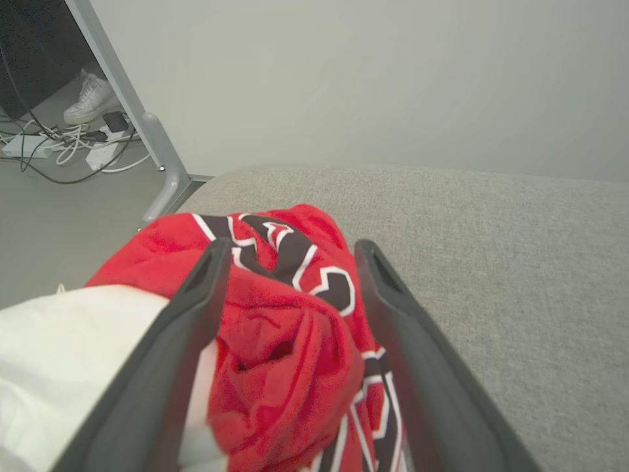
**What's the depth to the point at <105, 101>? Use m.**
The camera is 1.138 m from the point at <105, 101>.

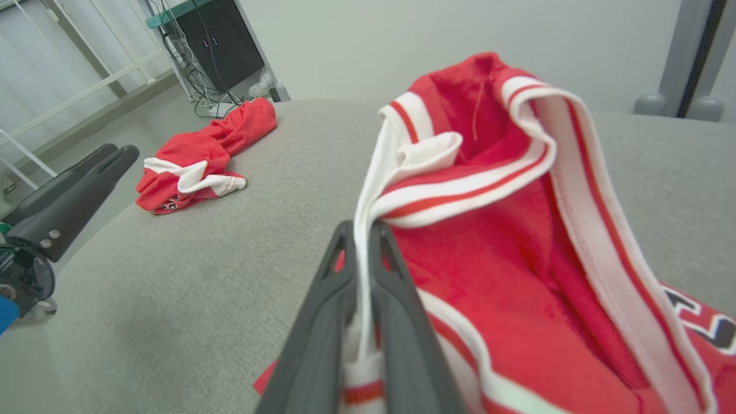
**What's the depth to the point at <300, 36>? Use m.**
The camera is 0.879 m from the point at <300, 36>.

